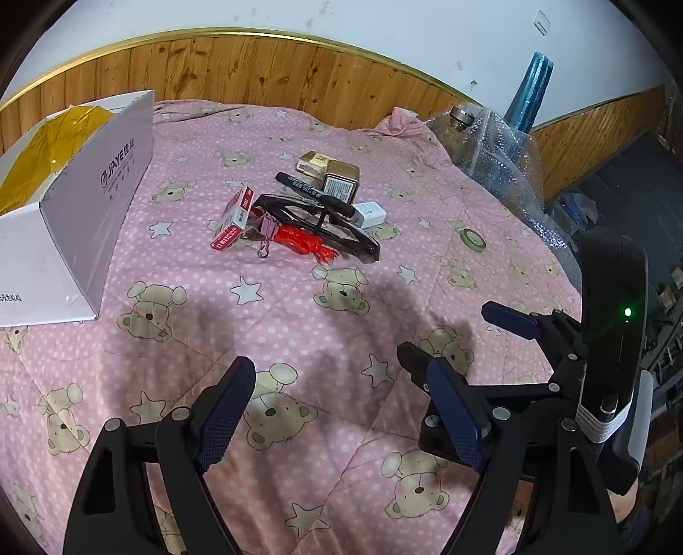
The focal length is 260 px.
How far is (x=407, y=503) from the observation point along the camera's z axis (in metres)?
0.14

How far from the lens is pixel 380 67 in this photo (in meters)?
0.46

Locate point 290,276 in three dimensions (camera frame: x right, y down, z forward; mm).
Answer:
(-48, -13, 243)

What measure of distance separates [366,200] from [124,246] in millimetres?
328

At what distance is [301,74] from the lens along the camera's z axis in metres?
0.43

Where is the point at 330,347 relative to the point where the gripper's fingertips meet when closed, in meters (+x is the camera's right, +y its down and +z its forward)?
(-0.009, 0.012, 0.077)

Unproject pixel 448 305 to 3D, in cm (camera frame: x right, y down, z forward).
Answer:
(12.1, 1.8, 28.0)

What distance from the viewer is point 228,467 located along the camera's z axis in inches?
5.00

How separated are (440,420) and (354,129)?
0.69 m

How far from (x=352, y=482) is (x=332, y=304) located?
0.15 m

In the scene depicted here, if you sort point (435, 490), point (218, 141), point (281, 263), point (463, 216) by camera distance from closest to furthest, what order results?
1. point (435, 490)
2. point (281, 263)
3. point (218, 141)
4. point (463, 216)

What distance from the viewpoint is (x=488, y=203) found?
54.2 centimetres

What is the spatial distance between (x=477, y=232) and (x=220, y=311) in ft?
1.43

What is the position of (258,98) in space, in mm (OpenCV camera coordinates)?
(-184, -424, 449)

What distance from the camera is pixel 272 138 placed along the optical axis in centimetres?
42.8

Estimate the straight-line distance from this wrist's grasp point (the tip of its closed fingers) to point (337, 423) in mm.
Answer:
72

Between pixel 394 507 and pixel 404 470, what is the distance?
31 mm

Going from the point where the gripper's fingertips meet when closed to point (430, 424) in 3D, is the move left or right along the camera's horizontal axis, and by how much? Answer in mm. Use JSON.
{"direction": "right", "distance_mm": 38}

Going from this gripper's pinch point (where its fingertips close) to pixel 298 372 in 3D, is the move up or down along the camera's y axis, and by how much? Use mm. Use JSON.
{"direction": "down", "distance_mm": 27}

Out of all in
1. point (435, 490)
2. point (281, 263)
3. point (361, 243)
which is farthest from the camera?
point (361, 243)

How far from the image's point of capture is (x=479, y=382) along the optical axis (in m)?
0.22

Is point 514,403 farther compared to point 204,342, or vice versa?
point 204,342

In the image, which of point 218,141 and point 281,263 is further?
point 218,141

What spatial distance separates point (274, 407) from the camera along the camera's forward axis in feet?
0.54

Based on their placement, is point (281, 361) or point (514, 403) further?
point (281, 361)

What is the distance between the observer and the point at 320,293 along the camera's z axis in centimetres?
24.0

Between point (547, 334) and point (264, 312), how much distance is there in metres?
0.22
